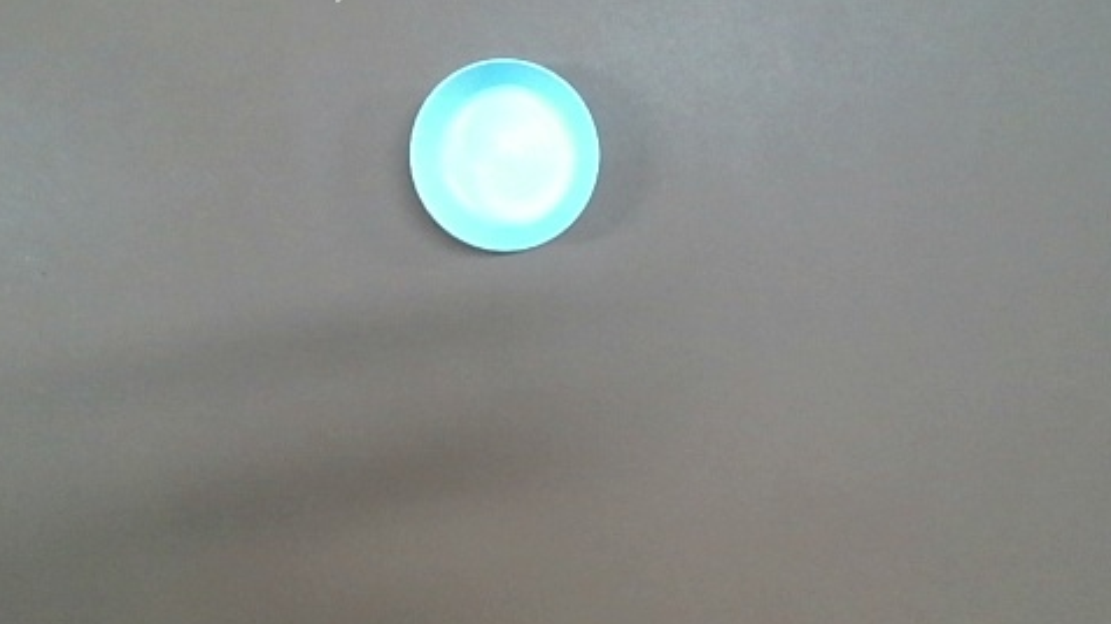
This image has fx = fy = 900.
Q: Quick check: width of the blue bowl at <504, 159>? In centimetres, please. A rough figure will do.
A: 12 cm
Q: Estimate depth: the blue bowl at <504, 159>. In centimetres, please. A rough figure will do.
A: 60 cm
